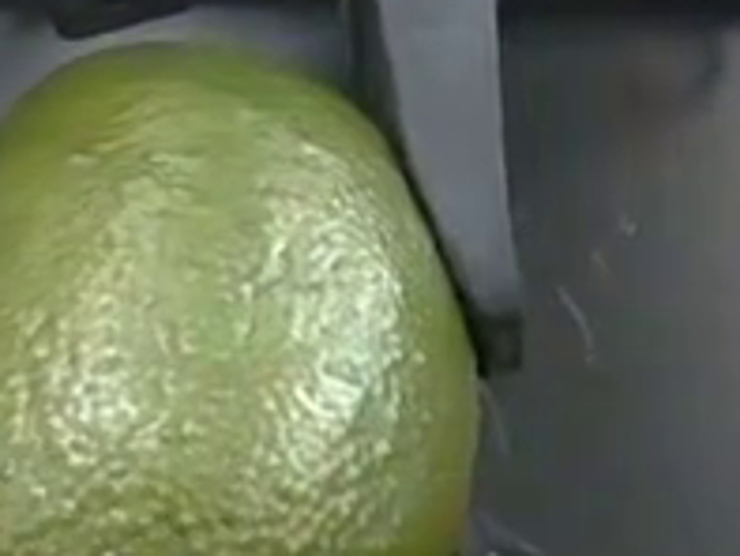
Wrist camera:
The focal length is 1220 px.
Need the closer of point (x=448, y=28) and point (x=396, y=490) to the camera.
Point (x=396, y=490)

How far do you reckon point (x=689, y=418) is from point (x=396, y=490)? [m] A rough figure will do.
0.26 metres

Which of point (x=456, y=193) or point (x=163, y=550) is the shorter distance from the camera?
Point (x=163, y=550)

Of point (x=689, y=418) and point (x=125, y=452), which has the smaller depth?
Point (x=125, y=452)

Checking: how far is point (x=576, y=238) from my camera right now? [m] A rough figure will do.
0.39 metres

